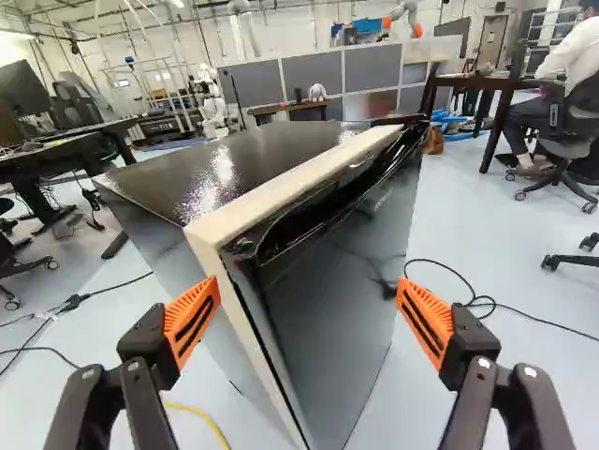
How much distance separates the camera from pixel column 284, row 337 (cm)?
That's 20.6 centimetres.
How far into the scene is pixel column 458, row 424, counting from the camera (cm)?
Approximately 8.1 centimetres.
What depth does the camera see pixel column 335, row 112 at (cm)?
It's 333.4 centimetres away.
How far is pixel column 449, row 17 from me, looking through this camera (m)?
It's about 6.119 metres away.
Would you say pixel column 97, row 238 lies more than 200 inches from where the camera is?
no
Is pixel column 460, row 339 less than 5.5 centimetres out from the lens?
no
